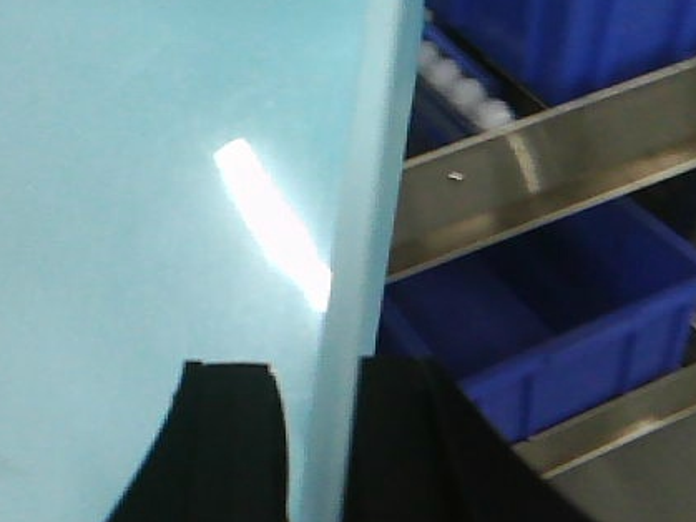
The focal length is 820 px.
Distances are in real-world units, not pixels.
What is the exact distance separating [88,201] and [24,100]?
33 millimetres

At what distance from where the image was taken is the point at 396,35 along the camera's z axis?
0.137 metres

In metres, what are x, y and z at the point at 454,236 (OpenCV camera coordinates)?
(0.076, -0.018, 0.594)

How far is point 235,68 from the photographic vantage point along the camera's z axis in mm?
220

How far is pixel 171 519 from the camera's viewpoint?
0.265 feet

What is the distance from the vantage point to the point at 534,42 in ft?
1.863

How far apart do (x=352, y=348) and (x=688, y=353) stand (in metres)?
1.009

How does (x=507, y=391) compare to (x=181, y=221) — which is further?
(x=507, y=391)

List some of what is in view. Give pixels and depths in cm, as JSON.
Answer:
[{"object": "bin", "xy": [24, 240], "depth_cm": 21.6}, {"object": "rail", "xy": [603, 140], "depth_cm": 59.5}]

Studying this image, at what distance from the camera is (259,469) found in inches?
3.50

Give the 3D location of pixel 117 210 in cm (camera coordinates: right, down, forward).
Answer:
(-6.2, -1.4, 21.7)

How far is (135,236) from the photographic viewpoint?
0.216 m

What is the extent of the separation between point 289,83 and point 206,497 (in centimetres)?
15.5

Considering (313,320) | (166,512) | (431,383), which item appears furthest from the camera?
(313,320)

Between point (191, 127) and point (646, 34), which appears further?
point (646, 34)

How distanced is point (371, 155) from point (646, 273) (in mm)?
931

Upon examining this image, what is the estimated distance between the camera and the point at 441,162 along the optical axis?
1.804 feet

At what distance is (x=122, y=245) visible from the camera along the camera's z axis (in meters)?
0.216
